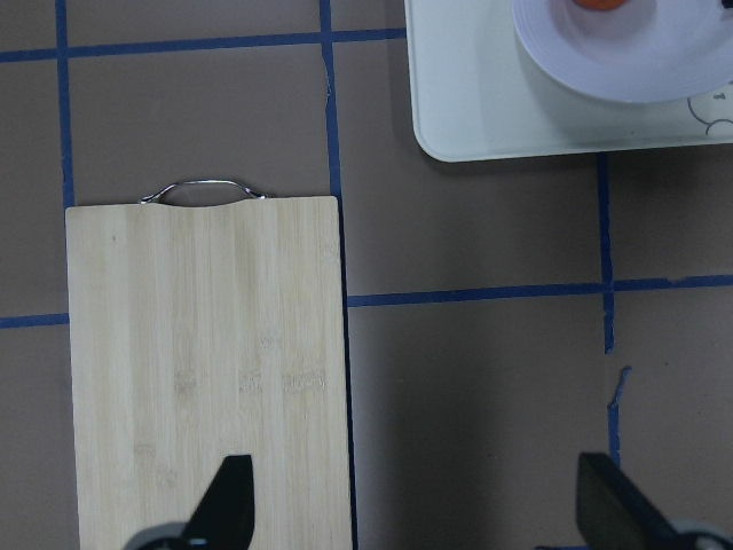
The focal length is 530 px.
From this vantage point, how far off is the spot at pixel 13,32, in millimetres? It's about 477 millimetres away.
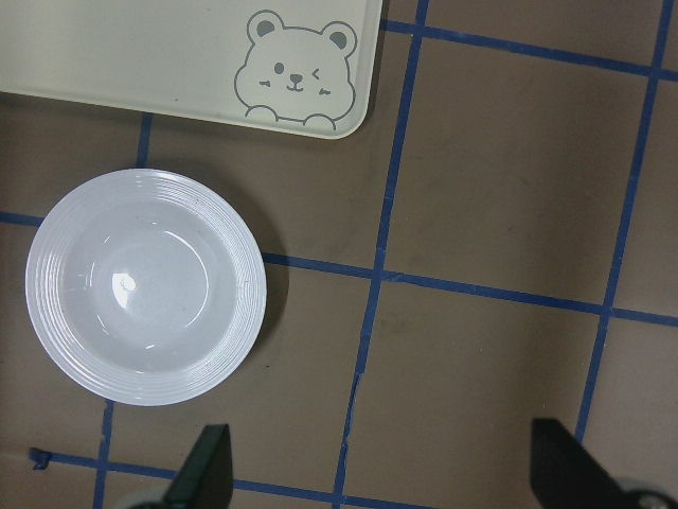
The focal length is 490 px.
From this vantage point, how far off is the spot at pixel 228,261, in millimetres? It's about 466 millimetres away.
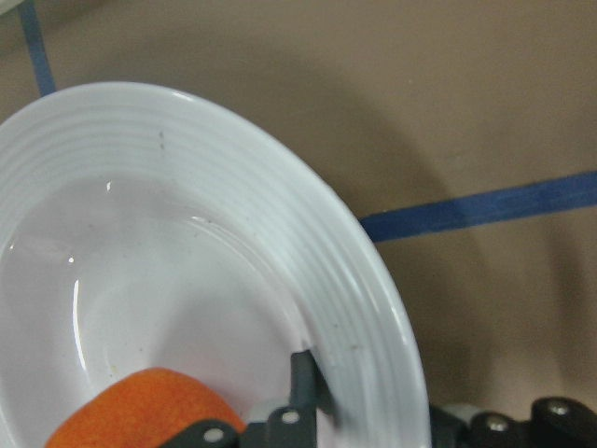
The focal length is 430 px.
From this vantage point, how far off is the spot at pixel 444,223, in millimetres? It's about 140 millimetres away.
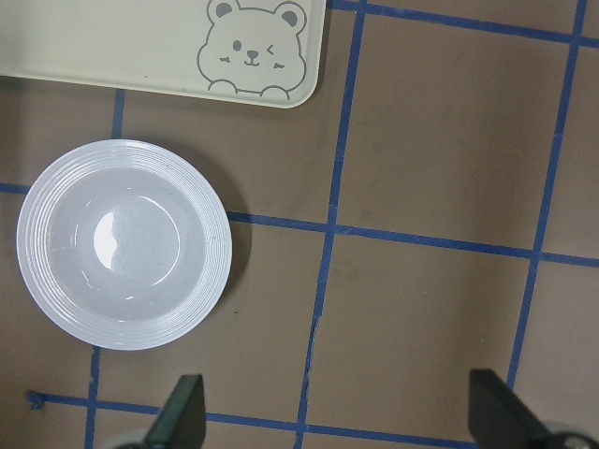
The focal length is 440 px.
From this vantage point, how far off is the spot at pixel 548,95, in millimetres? It's about 476 millimetres away.
